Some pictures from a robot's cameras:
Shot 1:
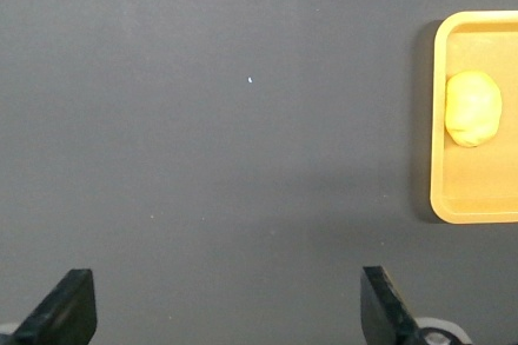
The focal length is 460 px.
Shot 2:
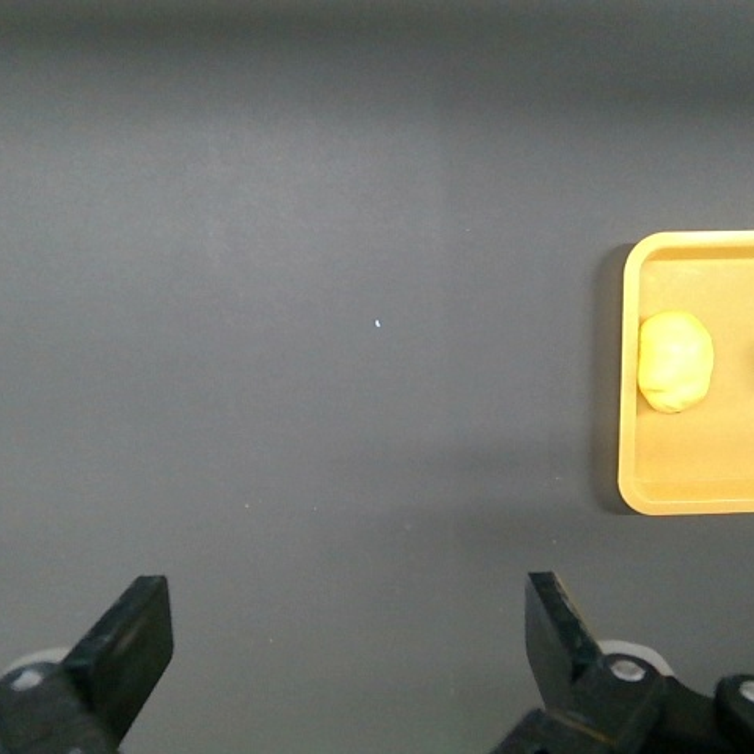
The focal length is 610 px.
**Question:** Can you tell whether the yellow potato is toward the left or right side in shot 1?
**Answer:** right

